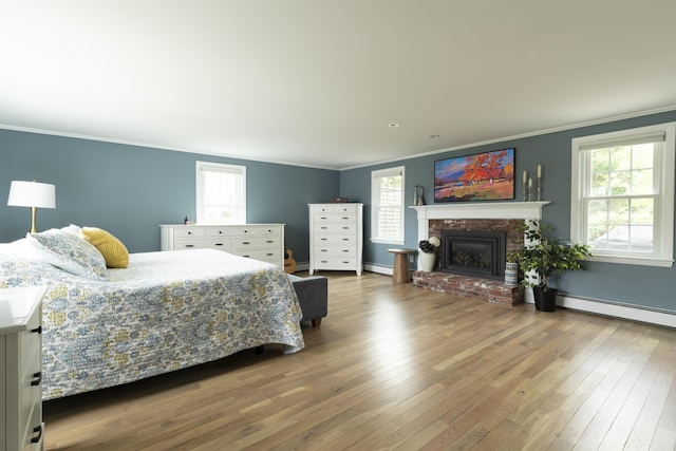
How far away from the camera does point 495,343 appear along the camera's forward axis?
284 centimetres

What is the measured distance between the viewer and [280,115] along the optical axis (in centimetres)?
356

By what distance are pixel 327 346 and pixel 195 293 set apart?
46.5 inches

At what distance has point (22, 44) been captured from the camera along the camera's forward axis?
2094 millimetres

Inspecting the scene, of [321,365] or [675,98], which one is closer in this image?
[321,365]

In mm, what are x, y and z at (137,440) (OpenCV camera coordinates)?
(-978, 1053, 1595)

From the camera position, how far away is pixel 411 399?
1962 mm

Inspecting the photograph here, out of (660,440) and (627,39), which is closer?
(660,440)

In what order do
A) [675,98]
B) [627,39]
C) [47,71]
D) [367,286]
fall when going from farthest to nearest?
[367,286] > [675,98] > [47,71] > [627,39]

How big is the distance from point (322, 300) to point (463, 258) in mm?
2801

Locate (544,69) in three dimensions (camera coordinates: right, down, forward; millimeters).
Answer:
(1538, -1165, 2432)

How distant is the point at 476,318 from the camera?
3.56 meters

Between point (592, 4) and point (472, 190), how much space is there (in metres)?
3.36

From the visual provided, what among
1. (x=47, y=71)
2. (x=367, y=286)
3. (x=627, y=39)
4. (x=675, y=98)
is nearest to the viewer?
(x=627, y=39)

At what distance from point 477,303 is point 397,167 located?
9.44 ft

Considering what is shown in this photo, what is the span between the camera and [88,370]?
1.83m

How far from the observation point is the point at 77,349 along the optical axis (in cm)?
179

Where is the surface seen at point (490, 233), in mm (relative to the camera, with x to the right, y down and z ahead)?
(2194, 121, 4691)

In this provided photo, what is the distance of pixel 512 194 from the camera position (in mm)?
4504

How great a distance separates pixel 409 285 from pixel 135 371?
13.4 ft

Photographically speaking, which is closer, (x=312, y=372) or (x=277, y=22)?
(x=277, y=22)

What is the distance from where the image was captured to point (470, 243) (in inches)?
196

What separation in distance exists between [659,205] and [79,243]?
5.29 meters
